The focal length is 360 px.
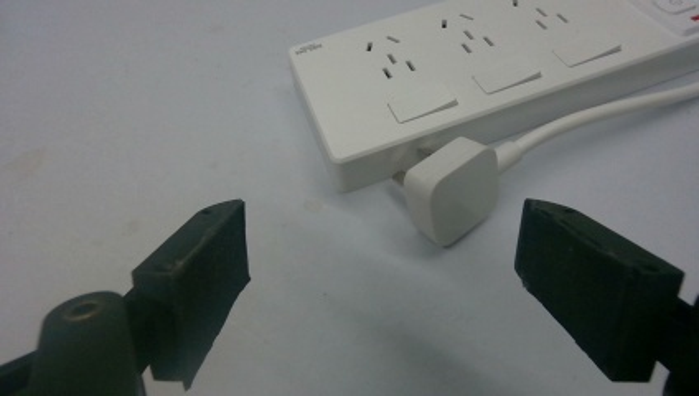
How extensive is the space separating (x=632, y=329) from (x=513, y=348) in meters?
0.075

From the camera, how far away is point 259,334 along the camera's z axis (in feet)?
0.472

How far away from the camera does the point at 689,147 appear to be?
171 millimetres

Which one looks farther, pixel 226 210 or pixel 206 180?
pixel 206 180

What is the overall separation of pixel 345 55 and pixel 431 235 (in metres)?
0.108

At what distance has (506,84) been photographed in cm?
16.7

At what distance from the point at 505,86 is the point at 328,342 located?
0.139 m

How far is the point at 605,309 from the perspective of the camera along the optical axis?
0.069 meters

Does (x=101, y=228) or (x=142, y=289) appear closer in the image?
(x=142, y=289)

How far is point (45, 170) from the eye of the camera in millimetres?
200

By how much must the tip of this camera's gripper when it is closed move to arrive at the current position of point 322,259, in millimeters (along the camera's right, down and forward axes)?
(-20, 19, 46)

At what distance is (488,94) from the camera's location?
0.166 m

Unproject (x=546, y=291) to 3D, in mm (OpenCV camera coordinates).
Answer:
(48, 22, 85)

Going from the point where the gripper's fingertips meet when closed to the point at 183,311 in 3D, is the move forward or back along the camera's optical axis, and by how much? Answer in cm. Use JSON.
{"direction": "back", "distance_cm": 4.6}

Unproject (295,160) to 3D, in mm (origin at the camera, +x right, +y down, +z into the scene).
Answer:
(-27, -20, 188)

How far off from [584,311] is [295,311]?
0.104 metres

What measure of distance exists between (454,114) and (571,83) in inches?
2.31

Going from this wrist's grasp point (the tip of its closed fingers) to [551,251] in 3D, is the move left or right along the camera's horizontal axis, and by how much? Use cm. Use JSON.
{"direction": "right", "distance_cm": 3.8}

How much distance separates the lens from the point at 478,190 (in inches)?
5.74

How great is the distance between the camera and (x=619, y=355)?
0.219ft

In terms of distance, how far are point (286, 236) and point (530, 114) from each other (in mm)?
131

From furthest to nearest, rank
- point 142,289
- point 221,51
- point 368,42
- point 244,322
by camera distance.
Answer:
1. point 221,51
2. point 368,42
3. point 244,322
4. point 142,289

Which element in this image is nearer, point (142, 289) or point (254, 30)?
point (142, 289)

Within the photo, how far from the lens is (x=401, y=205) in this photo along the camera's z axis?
6.63 inches

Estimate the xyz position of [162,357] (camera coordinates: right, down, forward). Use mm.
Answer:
(-35, 30, 67)

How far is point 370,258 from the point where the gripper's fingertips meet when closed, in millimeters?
47

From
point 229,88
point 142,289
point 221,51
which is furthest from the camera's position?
point 221,51
